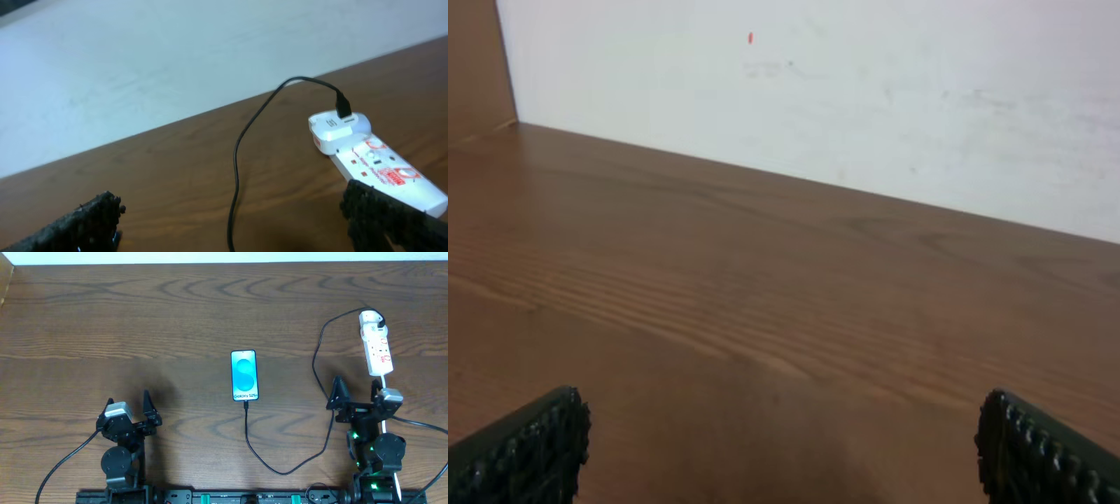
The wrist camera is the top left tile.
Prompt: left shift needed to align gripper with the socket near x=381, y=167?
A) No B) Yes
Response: A

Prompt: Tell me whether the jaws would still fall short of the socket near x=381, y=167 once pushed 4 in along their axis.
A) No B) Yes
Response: B

